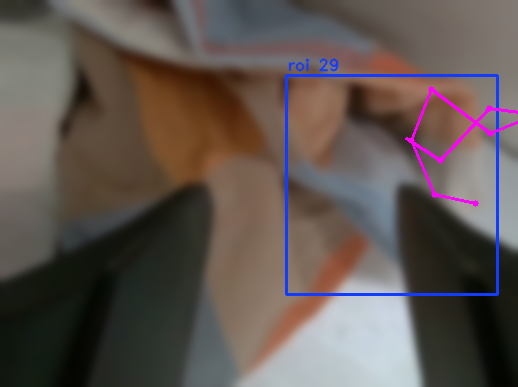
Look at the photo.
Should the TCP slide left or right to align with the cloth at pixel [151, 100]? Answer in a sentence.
To line up with the cloth at pixel [151, 100], the gripper must shift left.

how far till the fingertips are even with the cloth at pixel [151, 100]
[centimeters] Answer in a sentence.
The forward distance from the fingertips along the tool axis to the cloth at pixel [151, 100] is 9.3 centimetres.

